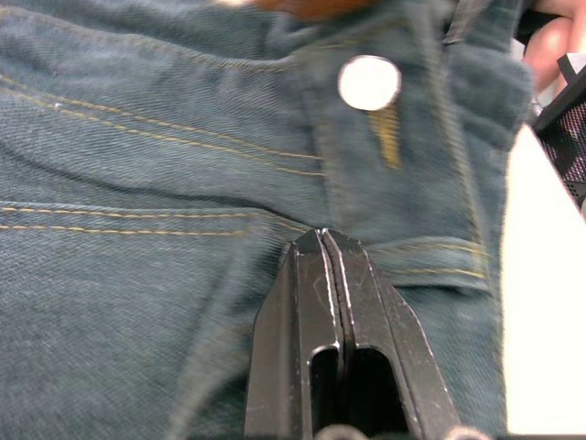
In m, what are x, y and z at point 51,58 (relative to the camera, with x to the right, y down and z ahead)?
(-0.076, -0.051, 0.114)

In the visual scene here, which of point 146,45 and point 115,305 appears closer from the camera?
point 115,305

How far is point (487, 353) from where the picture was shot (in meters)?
0.082

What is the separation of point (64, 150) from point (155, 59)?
0.140 feet

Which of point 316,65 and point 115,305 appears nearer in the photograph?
point 115,305

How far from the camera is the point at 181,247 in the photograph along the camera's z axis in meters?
0.091

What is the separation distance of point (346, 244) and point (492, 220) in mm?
50

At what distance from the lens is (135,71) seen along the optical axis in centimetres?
11.3

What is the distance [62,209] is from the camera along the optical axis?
0.301 feet

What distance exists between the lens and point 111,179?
0.314 feet

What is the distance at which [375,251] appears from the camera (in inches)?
3.73

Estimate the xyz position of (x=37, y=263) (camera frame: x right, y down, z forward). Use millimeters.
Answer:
(-60, 11, 85)

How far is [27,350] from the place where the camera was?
7.5cm

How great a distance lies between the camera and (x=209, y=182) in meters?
0.099

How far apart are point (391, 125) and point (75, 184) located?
0.296 ft

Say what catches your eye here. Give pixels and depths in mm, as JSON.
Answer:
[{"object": "round silvery button", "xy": [369, 82], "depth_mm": 115}]

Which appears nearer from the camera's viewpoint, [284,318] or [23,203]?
[284,318]

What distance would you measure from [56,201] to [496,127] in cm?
13.2
